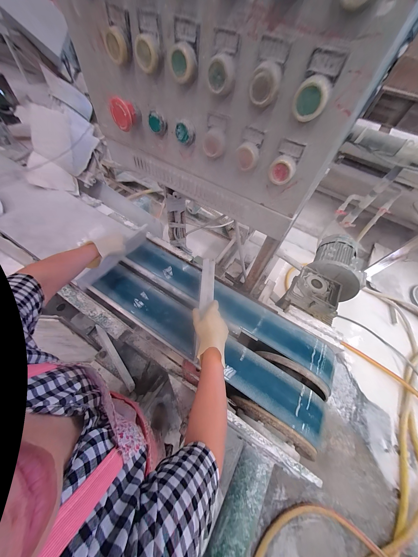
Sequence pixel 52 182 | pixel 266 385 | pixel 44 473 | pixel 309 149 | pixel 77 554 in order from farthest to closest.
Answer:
pixel 52 182 → pixel 266 385 → pixel 309 149 → pixel 77 554 → pixel 44 473

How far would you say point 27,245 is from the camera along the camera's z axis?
0.694 metres

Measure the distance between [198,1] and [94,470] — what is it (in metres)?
0.457

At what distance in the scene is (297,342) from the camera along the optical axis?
0.606 meters

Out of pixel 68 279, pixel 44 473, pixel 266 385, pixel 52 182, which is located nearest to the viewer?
pixel 44 473

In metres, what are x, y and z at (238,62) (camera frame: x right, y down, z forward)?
(0.030, -0.223, 0.190)

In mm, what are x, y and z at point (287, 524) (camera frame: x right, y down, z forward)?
(382, 1188, 890)

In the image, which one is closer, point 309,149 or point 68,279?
point 309,149

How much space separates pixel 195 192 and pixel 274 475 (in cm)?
141.8

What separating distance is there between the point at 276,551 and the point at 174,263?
54.27 inches

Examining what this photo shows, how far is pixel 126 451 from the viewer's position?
0.697ft

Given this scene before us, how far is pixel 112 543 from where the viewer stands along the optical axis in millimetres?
145

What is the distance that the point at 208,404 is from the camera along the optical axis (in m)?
0.329

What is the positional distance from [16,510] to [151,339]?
683mm

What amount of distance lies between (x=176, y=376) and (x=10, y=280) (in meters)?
0.501

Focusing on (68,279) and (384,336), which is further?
(384,336)

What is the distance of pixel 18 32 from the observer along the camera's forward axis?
2.312ft

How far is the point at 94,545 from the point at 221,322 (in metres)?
0.372

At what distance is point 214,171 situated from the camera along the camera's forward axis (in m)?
0.287

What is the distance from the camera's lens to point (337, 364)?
1335mm

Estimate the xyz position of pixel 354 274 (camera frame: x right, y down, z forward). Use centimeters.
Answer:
(49.5, -1.3, 62.5)

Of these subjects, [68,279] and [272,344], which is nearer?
[68,279]

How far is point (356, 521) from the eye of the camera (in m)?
0.921
